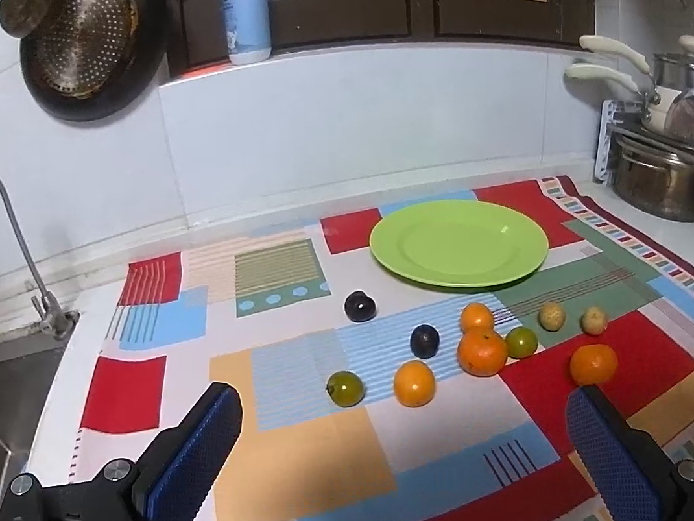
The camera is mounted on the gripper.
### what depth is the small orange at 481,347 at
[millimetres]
Roughly 306 mm.

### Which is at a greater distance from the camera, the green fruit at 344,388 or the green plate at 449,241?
Farther: the green plate

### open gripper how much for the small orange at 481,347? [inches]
Somewhere near 1.6 in.

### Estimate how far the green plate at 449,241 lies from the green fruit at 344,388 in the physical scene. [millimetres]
The distance is about 268 mm.

